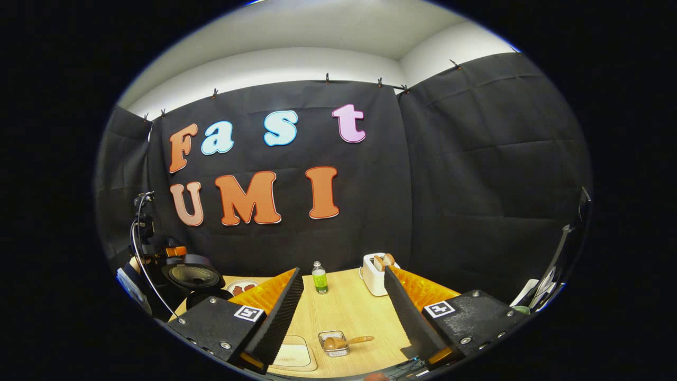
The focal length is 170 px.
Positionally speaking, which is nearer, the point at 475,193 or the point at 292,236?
the point at 475,193

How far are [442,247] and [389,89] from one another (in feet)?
3.94

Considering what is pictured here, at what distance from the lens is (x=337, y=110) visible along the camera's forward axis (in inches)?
34.02

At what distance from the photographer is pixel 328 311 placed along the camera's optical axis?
0.54 m

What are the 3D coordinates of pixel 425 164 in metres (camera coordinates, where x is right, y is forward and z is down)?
(0.499, 0.875, -0.196)

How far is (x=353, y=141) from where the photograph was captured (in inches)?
35.28

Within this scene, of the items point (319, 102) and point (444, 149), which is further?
point (319, 102)

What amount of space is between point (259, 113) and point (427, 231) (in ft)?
4.06

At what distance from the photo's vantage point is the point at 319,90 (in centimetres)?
83.9

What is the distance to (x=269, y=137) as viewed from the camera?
2.650 ft

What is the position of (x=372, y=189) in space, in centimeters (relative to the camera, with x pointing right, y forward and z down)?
(19.0, 94.9, -2.9)

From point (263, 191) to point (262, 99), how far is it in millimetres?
629

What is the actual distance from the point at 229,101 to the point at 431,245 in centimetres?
156.7

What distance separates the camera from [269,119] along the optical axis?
2.612 ft

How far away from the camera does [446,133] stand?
0.72m

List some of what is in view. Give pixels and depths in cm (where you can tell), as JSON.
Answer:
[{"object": "white toaster", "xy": [376, 272], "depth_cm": 59.4}, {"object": "wooden table", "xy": [349, 307], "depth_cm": 56.1}, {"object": "rice cooker", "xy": [193, 278]}, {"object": "pale rice dish", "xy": [293, 355]}, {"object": "green bottle", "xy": [319, 278], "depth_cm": 66.0}, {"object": "small clear holder", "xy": [332, 343]}]

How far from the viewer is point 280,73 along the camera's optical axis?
835 millimetres

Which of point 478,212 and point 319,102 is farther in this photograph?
point 319,102
